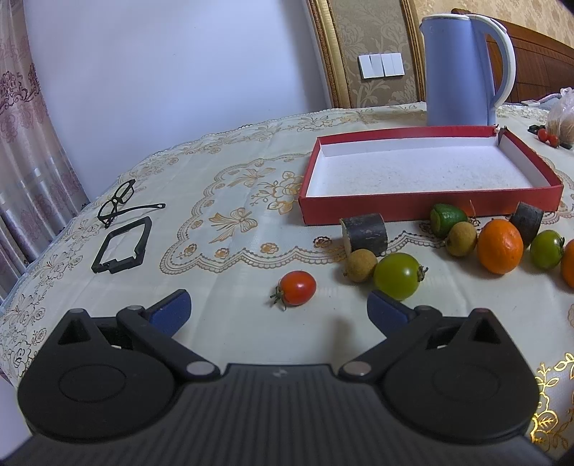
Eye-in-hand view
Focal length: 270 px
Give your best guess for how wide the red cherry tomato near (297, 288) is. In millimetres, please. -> 28 mm
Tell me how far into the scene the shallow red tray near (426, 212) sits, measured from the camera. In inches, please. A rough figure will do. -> 9 in
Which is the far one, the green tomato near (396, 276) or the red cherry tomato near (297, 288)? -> the red cherry tomato
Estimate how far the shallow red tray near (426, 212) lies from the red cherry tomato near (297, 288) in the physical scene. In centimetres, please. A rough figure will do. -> 15 cm
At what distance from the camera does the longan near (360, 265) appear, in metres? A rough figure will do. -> 0.19 m
